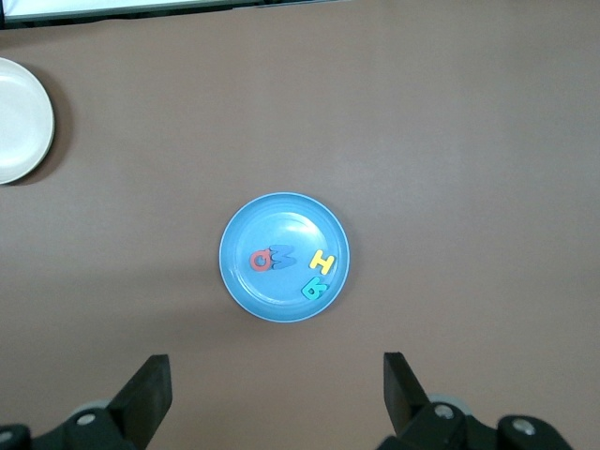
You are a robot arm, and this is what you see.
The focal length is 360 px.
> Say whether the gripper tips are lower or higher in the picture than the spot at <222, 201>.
lower
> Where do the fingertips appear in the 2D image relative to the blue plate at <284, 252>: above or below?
below
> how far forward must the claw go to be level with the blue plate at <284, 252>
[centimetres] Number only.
40.0
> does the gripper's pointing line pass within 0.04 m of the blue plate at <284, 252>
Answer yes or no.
yes
